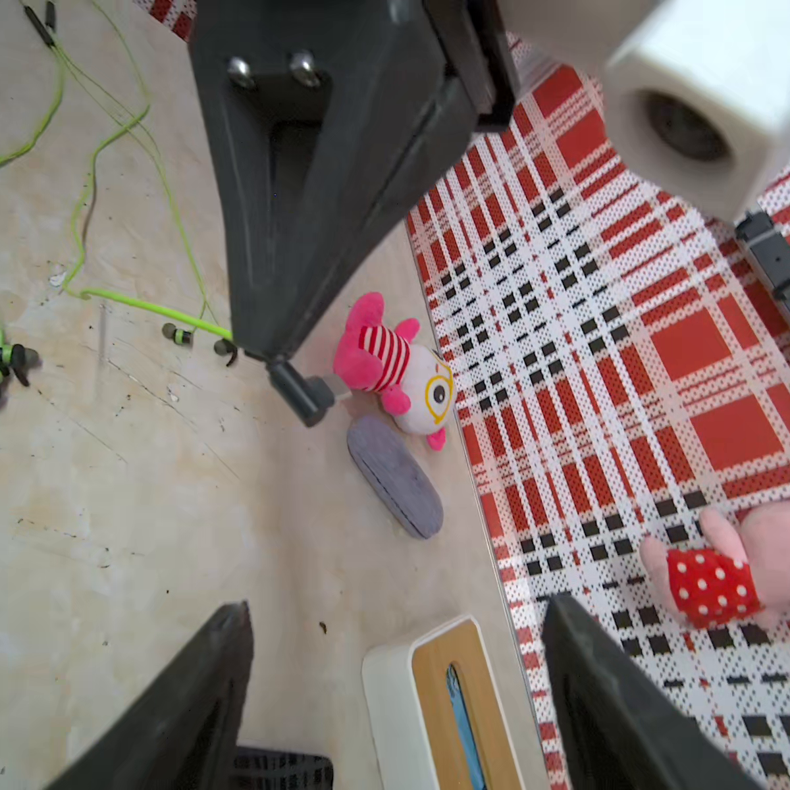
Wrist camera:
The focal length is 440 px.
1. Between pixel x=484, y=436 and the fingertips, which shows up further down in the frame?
the fingertips
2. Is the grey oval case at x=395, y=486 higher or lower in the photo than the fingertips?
higher
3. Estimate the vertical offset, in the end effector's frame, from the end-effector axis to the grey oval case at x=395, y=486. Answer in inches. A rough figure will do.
down 9
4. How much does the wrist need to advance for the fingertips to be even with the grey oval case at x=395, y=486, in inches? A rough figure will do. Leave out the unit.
13
